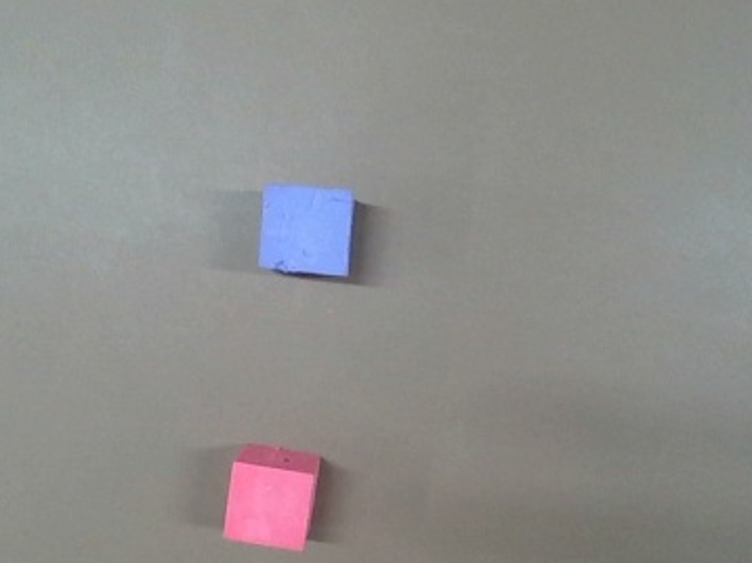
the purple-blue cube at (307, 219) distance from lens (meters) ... 0.563
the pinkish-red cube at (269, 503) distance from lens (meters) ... 0.589
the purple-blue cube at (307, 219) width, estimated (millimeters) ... 62
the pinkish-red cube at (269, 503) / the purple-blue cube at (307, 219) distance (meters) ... 0.204
